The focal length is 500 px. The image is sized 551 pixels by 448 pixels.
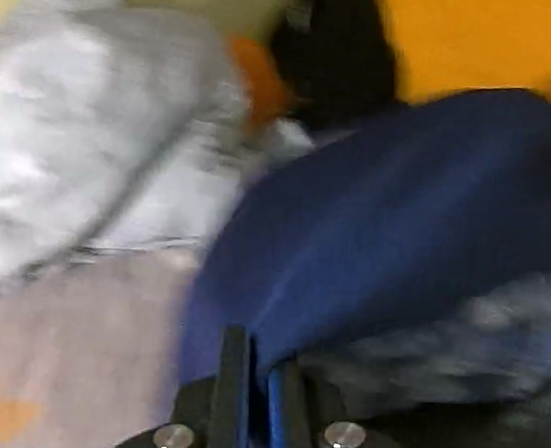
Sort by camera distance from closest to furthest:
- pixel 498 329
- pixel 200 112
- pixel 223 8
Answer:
pixel 498 329, pixel 200 112, pixel 223 8

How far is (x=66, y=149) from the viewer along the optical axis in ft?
1.816

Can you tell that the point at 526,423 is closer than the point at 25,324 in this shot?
Yes

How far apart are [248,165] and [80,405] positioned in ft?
1.106

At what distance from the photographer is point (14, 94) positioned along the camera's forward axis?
561mm

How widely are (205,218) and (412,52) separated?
1.149ft

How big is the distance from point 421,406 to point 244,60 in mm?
639

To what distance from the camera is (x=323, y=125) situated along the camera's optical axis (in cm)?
66.1

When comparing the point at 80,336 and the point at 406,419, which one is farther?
the point at 80,336

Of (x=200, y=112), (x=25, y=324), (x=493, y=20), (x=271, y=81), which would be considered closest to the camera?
(x=493, y=20)

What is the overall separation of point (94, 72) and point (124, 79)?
38 mm

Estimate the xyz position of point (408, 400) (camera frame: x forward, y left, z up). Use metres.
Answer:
(0.203, -0.058, -0.077)

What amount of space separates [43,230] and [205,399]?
0.548 meters

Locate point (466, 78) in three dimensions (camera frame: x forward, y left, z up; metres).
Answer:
(0.544, -0.227, 0.170)

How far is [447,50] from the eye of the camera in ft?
1.846

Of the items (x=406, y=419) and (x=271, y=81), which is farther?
(x=271, y=81)

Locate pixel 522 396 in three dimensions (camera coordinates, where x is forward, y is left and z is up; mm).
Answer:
(197, -112, -78)

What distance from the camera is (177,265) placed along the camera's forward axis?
1.796ft

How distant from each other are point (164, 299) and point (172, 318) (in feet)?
0.137

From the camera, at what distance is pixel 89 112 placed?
1.812 ft

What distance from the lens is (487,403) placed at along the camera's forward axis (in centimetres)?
20.2

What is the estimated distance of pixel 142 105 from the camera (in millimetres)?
567

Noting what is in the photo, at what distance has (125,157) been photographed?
1.873ft
